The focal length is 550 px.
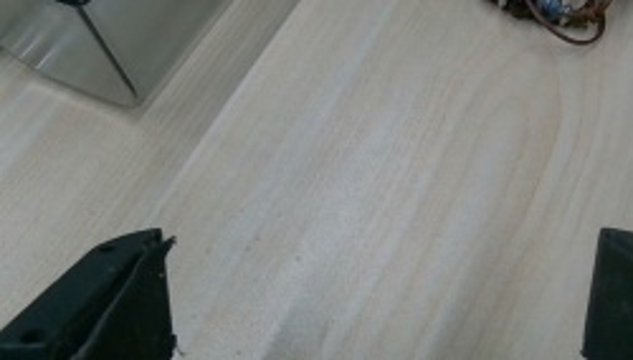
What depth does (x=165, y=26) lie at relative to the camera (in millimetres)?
162

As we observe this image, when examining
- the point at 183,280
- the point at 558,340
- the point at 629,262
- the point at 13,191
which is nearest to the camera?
the point at 629,262

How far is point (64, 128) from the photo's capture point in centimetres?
17.2

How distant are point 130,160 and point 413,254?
0.086m

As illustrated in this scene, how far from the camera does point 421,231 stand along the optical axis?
137 millimetres

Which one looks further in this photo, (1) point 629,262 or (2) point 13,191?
(2) point 13,191

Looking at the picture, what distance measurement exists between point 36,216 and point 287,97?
0.260ft

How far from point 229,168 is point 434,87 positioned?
2.49 inches

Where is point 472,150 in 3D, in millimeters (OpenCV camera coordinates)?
(42, -8, 148)

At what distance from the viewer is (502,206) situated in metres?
0.138

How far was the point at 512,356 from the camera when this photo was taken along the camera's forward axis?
0.388 ft

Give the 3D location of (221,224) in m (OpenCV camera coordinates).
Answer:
(-0.025, 0.012, 0.146)

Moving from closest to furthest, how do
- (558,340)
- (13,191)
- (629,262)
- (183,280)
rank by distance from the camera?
(629,262)
(558,340)
(183,280)
(13,191)

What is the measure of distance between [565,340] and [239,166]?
0.309 feet

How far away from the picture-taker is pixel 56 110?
0.176 m

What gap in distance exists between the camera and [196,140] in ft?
0.531

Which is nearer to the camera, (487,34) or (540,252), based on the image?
(540,252)

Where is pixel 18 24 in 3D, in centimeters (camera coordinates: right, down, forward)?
(-8.1, -4.2, 15.4)

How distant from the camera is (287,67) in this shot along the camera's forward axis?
17.2 cm

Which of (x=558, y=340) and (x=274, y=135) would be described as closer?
(x=558, y=340)

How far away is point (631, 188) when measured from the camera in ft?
0.444

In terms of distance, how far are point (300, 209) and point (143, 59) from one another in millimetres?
62

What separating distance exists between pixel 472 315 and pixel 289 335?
0.141 ft
